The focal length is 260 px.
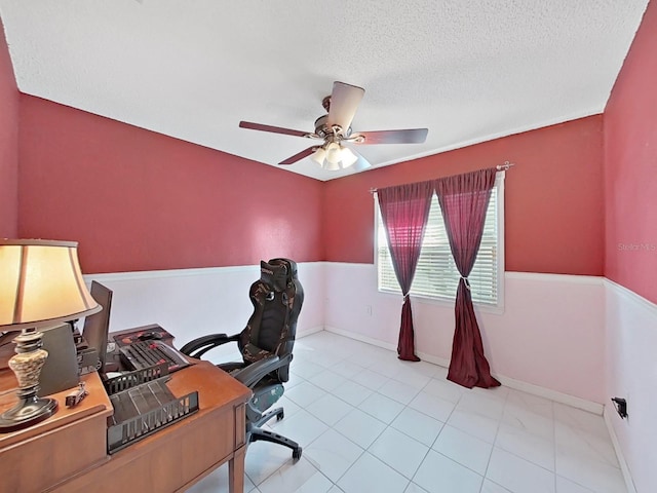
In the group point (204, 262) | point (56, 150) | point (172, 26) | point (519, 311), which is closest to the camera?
point (172, 26)

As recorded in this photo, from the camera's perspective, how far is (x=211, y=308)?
2854 mm

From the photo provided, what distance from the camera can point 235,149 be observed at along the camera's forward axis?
2.90 m

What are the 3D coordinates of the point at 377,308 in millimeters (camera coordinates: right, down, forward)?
(649, 826, 3426)

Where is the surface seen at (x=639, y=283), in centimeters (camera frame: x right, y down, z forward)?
(161, 19, 133)

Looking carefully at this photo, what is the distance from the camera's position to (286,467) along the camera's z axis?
5.16 ft

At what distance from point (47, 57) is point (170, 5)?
0.98m

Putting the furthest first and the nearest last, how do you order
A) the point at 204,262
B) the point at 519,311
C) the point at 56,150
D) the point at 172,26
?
the point at 204,262 → the point at 519,311 → the point at 56,150 → the point at 172,26

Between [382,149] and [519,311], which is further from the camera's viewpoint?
[382,149]

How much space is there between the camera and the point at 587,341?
2.09m

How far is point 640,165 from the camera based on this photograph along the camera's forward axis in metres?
1.33

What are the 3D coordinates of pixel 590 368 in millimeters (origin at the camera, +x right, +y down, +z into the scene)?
(2110, 979, 2072)

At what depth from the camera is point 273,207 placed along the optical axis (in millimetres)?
3441

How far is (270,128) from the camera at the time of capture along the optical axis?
177 centimetres

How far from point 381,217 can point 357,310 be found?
1.35 meters

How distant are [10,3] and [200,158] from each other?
5.25ft

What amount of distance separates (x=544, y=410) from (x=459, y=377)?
644 mm

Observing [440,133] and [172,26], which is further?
[440,133]

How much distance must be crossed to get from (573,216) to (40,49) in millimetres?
3851

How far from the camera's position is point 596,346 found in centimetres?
205

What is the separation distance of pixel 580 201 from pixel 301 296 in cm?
240

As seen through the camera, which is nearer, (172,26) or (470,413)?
(172,26)

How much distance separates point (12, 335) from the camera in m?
1.15
